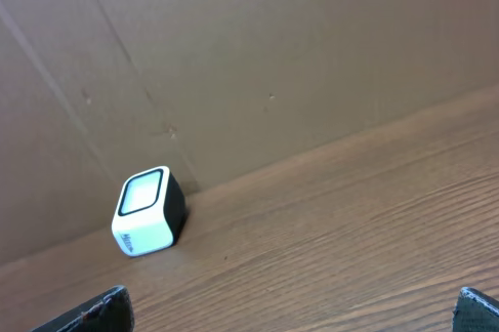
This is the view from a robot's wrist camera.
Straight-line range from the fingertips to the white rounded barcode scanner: 447 mm.
